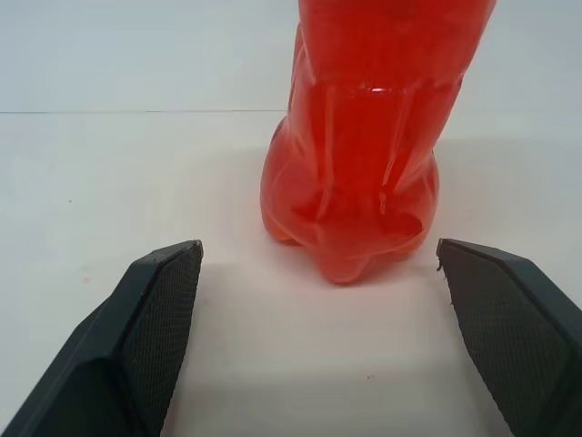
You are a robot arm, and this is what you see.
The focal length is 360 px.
Determine whether the red-orange drink at (x=365, y=156) is positioned at a distance of less than 2 inches from the camera.
no
Along the viewing direction, how far away is pixel (x=353, y=137) in inches? Reply in plain English.
Looking through the camera, pixel (x=353, y=137) is about 2.9 inches away.
What's the z-distance of pixel (x=285, y=214) from the camera in inches? Reply in plain English.
Judging by eye, pixel (x=285, y=214) is 3.6 inches from the camera.
Is it more than 2 inches from the camera to pixel (x=386, y=328)?
yes
